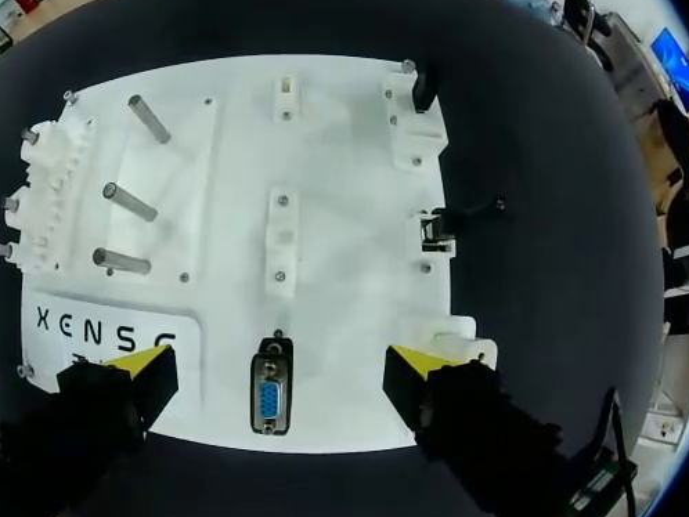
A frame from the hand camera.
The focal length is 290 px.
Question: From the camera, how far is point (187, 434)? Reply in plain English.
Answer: Point (187, 434) is at a depth of 126 millimetres.

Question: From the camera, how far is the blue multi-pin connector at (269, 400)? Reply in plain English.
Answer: The blue multi-pin connector at (269, 400) is at a depth of 95 millimetres.

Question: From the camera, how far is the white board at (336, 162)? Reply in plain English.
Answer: The white board at (336, 162) is at a depth of 158 millimetres.

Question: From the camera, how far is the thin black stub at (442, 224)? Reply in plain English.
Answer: The thin black stub at (442, 224) is at a depth of 126 millimetres.

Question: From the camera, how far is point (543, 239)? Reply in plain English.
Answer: Point (543, 239) is at a depth of 176 millimetres.

